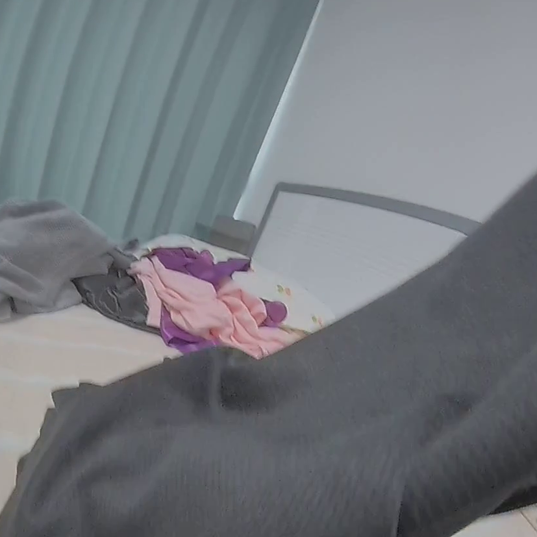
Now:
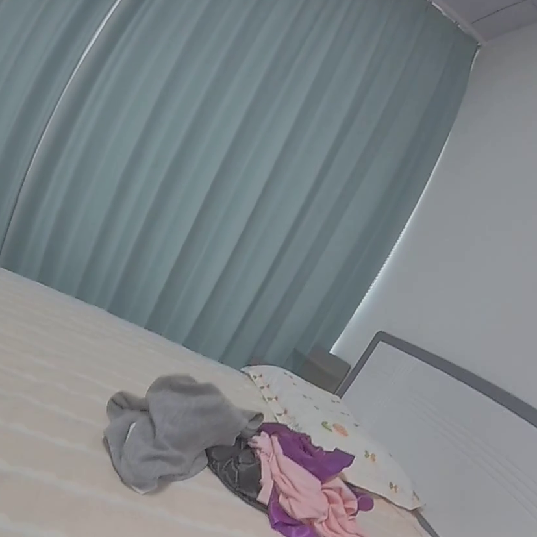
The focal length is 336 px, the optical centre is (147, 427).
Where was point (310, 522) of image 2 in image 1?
[213, 335]
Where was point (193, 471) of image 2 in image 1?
[61, 304]
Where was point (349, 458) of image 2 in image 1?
[245, 265]
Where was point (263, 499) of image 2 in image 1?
[153, 321]
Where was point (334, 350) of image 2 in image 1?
[237, 215]
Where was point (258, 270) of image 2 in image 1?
[138, 145]
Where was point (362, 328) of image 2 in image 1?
[262, 185]
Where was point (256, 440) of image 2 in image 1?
[135, 266]
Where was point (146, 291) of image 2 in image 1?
[23, 193]
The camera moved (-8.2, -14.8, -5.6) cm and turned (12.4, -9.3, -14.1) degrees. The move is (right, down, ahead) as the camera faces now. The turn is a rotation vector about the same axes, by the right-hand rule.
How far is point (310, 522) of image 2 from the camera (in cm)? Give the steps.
Match in image 1: (213, 335)
Lens distortion: too large to triangulate
Depth: about 50.3 cm
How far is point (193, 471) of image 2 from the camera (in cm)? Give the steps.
Match in image 1: (61, 304)
Lens distortion: too large to triangulate
Depth: about 51.3 cm
